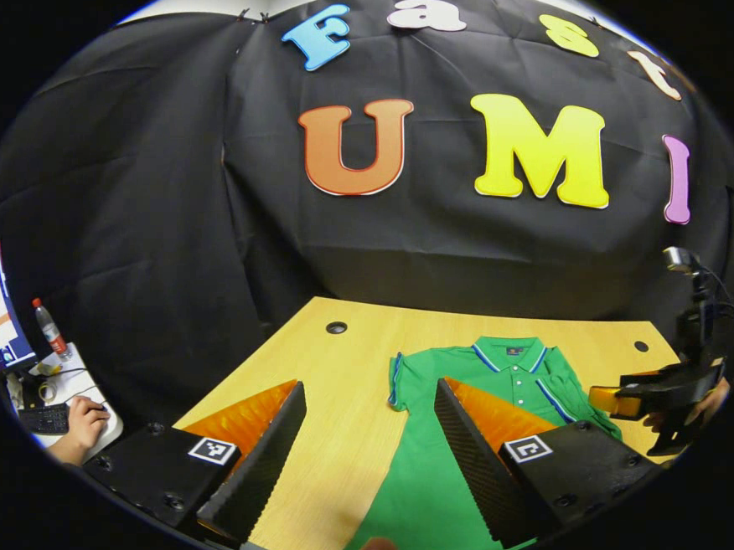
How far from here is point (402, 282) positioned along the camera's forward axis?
2.286 feet

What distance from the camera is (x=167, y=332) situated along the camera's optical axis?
60.3 centimetres

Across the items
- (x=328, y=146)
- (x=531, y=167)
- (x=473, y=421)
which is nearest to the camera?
(x=473, y=421)

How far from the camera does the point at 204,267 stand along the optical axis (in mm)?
671

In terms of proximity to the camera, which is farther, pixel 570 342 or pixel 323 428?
pixel 570 342

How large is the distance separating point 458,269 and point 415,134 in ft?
1.29

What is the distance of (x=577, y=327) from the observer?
536 millimetres

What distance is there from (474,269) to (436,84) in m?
0.55

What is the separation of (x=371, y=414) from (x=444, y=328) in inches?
12.50

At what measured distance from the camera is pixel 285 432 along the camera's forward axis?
0.10 meters

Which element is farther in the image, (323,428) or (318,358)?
(318,358)

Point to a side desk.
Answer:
[64, 377]

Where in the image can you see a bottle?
(46, 327)

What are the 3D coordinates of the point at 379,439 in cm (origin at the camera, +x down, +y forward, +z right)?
(28.6, 34.0, 1.6)

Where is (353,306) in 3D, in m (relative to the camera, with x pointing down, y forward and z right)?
(0.102, 0.750, -0.039)

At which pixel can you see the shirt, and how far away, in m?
(487, 375), 0.450 m

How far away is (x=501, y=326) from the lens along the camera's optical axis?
603 millimetres

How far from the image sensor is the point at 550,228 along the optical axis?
510 millimetres

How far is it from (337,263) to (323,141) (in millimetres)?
379

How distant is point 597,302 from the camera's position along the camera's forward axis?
20.80 inches
